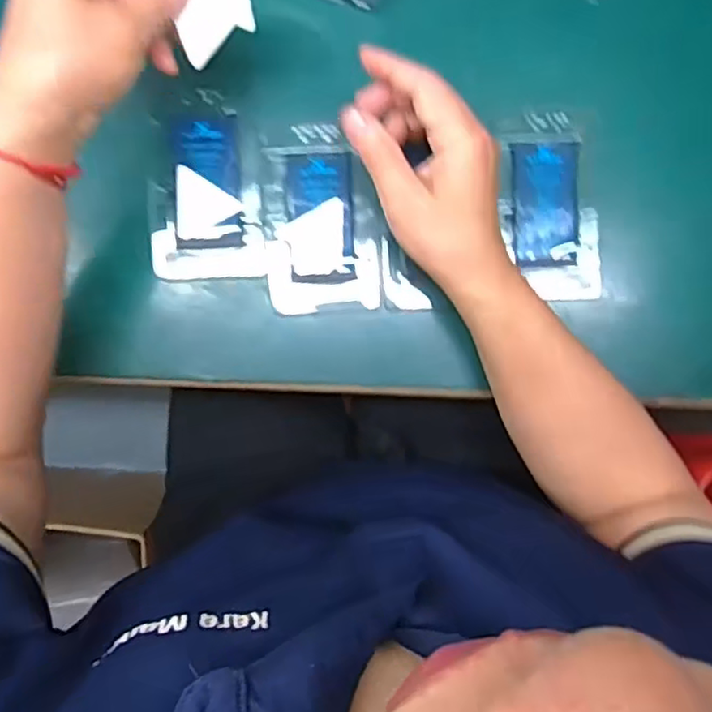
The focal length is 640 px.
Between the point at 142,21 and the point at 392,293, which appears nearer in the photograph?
the point at 142,21

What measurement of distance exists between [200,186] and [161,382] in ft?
0.455

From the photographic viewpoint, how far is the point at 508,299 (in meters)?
0.360

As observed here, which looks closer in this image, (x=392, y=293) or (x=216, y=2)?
(x=216, y=2)

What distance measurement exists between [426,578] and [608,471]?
0.156m

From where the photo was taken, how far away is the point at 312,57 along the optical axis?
444 mm

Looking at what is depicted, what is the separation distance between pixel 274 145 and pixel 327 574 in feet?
0.922

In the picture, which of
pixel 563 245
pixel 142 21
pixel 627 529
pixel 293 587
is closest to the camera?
pixel 293 587

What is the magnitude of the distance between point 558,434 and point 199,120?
30.9 cm

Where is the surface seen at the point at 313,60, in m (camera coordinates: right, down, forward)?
(-0.028, -0.199, 0.443)

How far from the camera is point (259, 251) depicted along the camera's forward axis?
1.461 ft

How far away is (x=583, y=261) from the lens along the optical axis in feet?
1.428

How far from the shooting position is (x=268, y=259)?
0.444m

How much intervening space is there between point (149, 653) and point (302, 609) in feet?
0.203

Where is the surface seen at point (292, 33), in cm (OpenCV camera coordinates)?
(-4.2, -21.9, 44.7)

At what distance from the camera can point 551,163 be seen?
43.4 cm

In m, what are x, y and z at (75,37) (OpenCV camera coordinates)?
(-0.129, -0.147, 0.313)

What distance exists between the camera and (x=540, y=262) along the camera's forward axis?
1.441 ft

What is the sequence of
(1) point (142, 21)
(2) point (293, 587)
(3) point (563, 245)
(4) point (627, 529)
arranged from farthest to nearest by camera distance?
1. (3) point (563, 245)
2. (4) point (627, 529)
3. (1) point (142, 21)
4. (2) point (293, 587)

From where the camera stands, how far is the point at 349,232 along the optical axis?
439 mm

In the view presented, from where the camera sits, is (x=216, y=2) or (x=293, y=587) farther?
(x=216, y=2)

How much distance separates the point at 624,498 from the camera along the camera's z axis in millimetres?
381

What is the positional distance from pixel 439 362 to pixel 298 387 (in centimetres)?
10.2
